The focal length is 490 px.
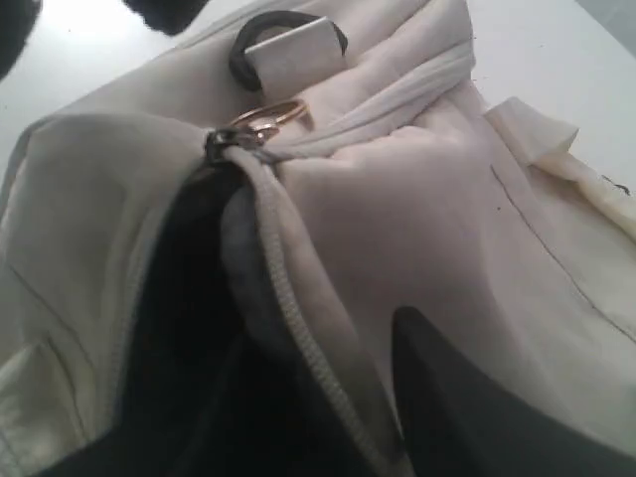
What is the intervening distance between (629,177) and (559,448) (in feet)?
1.557

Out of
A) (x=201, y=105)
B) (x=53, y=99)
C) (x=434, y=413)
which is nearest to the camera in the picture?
(x=434, y=413)

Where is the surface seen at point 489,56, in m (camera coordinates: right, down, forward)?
(0.184, -0.172, 0.525)

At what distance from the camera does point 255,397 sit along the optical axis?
106 millimetres

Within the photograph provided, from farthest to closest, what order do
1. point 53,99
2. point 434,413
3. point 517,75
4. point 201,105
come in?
point 517,75 > point 53,99 > point 201,105 > point 434,413

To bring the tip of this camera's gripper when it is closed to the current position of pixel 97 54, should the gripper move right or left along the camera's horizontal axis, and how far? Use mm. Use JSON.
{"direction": "left", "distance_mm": 182}

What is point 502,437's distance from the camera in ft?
0.216

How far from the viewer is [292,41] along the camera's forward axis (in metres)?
0.197

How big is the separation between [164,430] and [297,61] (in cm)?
15.8

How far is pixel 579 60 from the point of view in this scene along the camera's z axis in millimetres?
557

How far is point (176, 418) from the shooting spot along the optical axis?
0.074 m

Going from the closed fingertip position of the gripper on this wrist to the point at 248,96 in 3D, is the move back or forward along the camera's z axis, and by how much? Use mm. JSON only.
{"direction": "forward", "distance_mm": 85}

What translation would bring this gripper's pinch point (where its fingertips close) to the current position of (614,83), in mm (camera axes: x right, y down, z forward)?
(326, -181, 423)

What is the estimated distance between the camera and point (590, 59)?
564 mm

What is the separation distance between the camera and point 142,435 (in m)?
0.070

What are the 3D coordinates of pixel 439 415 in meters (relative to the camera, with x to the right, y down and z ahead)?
(0.020, 0.032, 0.079)

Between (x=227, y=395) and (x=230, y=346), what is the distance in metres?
0.015

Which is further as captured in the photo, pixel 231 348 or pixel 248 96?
pixel 248 96

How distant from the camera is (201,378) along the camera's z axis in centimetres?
8.7

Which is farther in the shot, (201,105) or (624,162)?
(624,162)

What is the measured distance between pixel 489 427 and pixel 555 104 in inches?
19.63

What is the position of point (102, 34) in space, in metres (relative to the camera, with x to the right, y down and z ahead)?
(-0.183, -0.157, 0.424)

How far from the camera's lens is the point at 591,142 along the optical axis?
471 millimetres

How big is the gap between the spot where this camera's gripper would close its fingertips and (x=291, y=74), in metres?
0.120

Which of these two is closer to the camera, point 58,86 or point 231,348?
point 231,348

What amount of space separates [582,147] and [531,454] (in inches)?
18.51

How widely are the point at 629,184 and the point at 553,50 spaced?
0.636 feet
